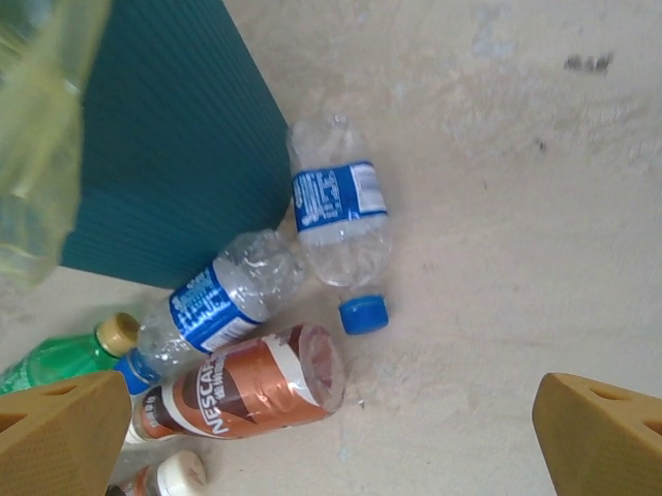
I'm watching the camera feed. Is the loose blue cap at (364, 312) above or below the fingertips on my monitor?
The loose blue cap at (364, 312) appears above the fingertips in the picture.
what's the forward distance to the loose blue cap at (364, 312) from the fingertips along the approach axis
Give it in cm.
I'd say 14.4 centimetres.
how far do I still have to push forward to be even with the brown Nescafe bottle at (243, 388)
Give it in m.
Around 0.102 metres to go.
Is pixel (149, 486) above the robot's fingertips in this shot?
No.
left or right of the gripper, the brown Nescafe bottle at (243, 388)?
My answer: left.
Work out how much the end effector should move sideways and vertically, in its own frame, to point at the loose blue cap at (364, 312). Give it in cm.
In the gripper's own frame, pointing the fingers straight at the loose blue cap at (364, 312) calls for a shift of 2.0 centimetres to the right and 8.2 centimetres down.
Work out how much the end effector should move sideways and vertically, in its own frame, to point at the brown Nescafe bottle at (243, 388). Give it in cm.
It's 5.1 centimetres to the left and 10.5 centimetres down in the gripper's frame.
